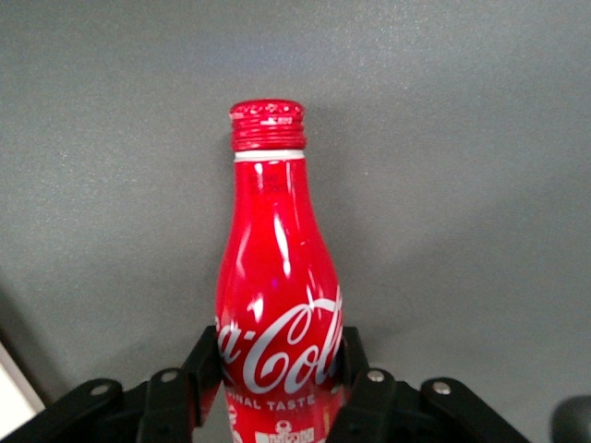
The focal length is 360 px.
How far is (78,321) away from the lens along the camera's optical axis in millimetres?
169

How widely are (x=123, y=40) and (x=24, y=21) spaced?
40 mm

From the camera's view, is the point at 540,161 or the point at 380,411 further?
the point at 540,161

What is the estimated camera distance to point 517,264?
0.567 feet

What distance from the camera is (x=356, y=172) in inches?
6.37

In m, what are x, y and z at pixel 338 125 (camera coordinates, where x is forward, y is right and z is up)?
(0.158, 0.017, 0.043)

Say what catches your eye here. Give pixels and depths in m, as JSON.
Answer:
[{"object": "bottle", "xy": [274, 278], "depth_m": 0.120}]

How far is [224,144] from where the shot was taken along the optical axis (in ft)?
0.52

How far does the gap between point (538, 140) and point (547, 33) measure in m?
0.05

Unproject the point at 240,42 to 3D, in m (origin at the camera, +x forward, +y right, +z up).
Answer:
(0.150, -0.025, 0.076)

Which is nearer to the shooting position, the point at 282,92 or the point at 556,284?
the point at 282,92

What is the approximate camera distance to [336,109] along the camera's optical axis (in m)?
0.16

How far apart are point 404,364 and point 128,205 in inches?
6.08

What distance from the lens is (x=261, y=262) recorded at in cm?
12.1

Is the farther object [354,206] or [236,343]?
[354,206]

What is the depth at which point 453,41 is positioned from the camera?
0.504ft

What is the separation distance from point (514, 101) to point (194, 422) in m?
0.18

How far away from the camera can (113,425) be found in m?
0.10
